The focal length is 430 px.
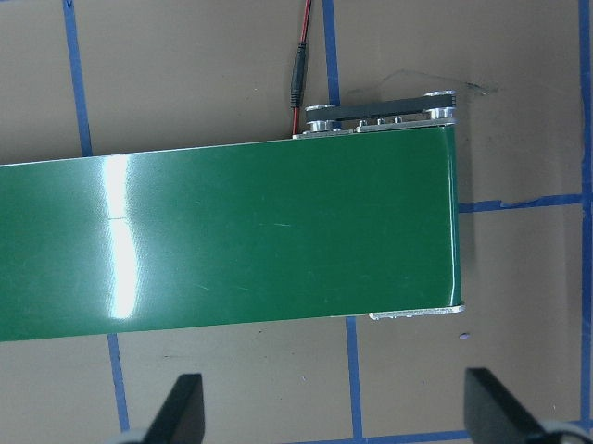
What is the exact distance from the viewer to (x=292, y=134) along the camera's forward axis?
412 millimetres

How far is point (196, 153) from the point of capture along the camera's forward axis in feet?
1.169

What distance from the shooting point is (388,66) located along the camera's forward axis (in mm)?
404

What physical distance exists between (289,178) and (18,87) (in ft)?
0.933

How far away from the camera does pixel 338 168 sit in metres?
0.354

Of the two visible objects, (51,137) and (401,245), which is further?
(51,137)

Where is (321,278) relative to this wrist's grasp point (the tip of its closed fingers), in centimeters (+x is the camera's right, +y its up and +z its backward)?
(0.6, 0.9, -20.5)

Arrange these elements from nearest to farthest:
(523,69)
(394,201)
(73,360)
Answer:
(394,201)
(523,69)
(73,360)

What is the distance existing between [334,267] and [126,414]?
283mm

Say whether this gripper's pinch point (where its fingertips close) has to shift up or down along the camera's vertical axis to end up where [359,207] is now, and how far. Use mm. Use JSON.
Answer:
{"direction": "up", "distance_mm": 70}

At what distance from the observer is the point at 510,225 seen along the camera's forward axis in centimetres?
42.1

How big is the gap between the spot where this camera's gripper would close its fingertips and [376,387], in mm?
313

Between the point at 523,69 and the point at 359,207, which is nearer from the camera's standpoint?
the point at 359,207

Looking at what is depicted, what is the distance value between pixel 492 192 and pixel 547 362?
187 mm

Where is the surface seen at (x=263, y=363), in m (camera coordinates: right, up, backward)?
(-0.040, -0.150, -0.442)

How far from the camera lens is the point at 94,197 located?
0.362 m

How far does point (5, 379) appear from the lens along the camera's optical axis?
447 mm

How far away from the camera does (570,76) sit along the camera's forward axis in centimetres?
40.3

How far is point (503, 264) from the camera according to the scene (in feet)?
1.399

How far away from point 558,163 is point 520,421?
373mm

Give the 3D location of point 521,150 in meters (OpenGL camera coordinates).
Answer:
(0.211, 0.067, -0.412)

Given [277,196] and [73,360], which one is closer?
[277,196]

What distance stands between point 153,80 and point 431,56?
26.4cm

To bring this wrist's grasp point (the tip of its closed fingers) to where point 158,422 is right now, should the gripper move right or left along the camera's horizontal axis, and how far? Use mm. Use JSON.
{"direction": "left", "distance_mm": 49}

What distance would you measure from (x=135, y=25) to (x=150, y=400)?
0.377 meters

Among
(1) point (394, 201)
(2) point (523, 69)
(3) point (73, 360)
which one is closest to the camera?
(1) point (394, 201)

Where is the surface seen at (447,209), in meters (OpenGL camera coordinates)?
(0.121, 0.008, -0.356)
